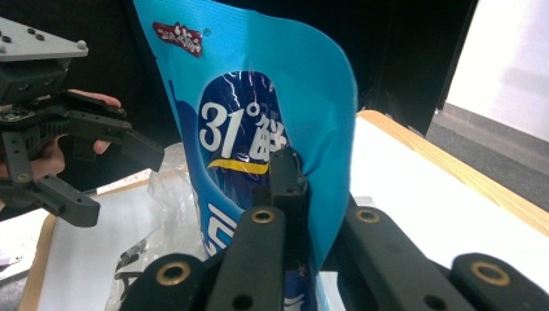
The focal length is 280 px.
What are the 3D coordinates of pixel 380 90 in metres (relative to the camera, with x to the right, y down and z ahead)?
(0.526, -0.323, 1.394)

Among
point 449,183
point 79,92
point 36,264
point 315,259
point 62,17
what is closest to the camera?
point 315,259

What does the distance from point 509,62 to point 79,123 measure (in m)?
1.740

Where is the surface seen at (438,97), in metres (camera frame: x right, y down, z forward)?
(0.697, -0.243, 1.187)

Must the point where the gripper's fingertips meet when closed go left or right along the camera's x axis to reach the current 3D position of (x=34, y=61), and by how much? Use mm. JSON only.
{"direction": "left", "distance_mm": 168}

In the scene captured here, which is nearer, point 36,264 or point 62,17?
point 36,264

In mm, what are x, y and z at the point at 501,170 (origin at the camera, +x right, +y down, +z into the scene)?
(1051, 70, 1289)

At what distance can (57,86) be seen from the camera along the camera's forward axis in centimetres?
21.1

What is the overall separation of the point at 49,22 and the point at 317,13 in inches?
37.92

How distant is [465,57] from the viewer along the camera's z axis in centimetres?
149.0

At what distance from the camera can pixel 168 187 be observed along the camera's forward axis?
394mm

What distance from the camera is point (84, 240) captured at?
339 mm

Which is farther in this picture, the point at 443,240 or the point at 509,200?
the point at 509,200

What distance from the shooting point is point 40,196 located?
0.172 m

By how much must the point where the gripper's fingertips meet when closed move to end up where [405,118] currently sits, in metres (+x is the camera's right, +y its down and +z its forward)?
(0.629, -0.184, 1.245)

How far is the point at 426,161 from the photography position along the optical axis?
410 mm

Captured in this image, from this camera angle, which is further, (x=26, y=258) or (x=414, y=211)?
(x=26, y=258)

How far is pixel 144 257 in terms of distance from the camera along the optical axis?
312 mm

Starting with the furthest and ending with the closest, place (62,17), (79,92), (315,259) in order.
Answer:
(62,17) → (79,92) → (315,259)

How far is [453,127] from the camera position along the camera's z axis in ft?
5.205

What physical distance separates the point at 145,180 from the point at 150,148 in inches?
7.14

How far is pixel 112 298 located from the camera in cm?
27.8

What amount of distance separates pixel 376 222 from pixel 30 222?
168.1 centimetres

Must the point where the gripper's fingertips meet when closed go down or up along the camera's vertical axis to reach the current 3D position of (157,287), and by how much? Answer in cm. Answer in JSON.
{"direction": "down", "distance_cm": 1.8}

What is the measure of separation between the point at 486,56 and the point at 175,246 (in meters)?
1.708

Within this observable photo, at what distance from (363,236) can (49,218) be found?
0.456 m

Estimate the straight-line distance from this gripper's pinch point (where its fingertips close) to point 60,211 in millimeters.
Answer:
155
